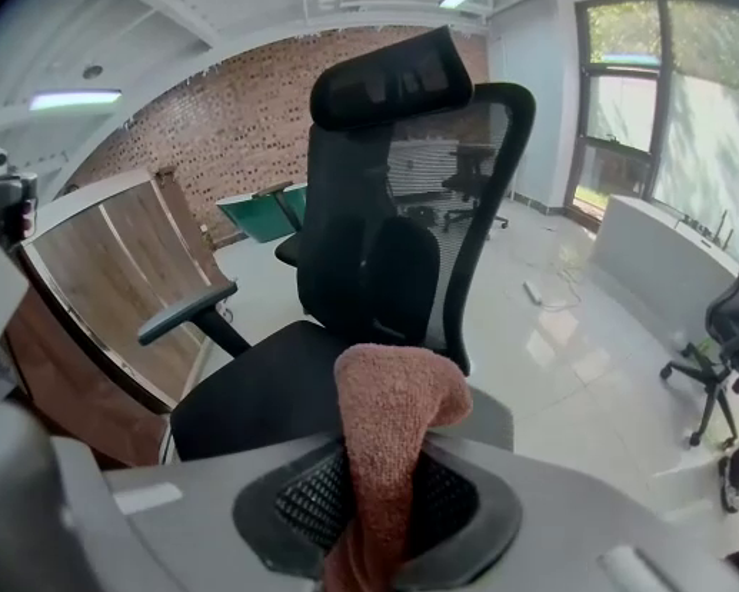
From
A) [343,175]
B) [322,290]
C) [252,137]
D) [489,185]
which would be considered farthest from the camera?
[252,137]

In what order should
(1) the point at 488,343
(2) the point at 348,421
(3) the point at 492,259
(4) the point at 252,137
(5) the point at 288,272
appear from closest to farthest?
1. (2) the point at 348,421
2. (1) the point at 488,343
3. (3) the point at 492,259
4. (5) the point at 288,272
5. (4) the point at 252,137

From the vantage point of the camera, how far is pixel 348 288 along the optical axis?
0.492 metres

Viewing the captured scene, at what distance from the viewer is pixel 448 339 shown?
1.172ft

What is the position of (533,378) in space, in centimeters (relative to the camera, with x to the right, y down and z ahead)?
(69.9, 33.5, 72.7)

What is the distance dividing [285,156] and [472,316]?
3.011m

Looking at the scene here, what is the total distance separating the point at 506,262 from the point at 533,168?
1847 mm

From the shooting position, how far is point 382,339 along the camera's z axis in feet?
1.609

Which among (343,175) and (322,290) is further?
(322,290)

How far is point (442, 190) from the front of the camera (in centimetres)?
34.4

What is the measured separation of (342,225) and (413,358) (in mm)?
436

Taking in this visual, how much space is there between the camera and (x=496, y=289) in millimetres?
1215

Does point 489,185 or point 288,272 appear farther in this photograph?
point 288,272

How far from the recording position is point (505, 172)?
0.898ft

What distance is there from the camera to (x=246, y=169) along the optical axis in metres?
2.557

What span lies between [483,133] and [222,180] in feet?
11.234

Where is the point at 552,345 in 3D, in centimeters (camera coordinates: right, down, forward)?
(89.3, 22.0, 82.9)

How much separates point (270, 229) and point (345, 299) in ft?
8.423

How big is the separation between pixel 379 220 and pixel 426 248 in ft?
0.376

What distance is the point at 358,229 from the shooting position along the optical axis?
45.1 cm

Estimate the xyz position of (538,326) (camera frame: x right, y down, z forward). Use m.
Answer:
(0.882, 0.141, 0.934)

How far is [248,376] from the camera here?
436 millimetres

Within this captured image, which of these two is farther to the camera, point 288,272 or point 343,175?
point 288,272
